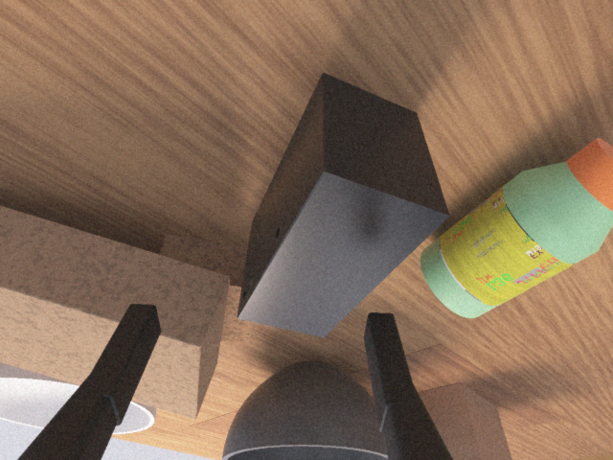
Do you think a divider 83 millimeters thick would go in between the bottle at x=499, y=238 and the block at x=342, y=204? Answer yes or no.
no

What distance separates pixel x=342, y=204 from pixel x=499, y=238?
92 millimeters

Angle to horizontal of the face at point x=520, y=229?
56°

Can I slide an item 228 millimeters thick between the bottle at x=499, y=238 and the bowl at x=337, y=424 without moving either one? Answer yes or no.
no

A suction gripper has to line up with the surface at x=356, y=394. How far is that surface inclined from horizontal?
59°

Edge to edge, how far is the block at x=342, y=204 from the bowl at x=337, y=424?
126 millimeters

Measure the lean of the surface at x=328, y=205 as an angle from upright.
90°

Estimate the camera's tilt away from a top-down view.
48°

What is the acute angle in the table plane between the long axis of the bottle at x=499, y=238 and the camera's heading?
28°

